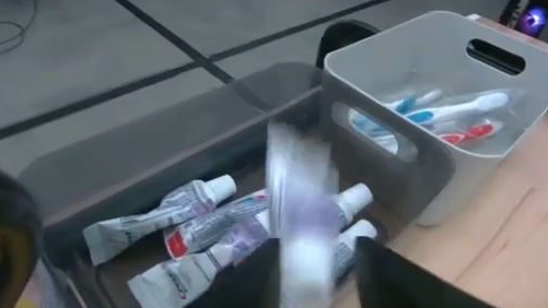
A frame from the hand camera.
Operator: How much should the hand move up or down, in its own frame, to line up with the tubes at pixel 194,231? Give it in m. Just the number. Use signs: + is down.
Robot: +0.044
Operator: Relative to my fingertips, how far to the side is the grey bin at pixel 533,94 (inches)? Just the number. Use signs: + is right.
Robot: +7.9
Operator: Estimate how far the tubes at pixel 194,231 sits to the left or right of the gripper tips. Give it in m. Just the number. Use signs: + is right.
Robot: -0.068
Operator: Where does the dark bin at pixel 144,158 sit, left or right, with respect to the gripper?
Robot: left
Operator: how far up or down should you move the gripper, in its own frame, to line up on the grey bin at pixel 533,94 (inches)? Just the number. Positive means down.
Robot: -1.0
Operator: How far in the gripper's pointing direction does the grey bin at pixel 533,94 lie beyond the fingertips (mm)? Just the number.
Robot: 218
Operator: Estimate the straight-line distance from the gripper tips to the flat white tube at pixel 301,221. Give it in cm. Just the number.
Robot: 3.5
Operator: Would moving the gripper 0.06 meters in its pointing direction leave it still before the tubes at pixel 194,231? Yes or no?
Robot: Yes
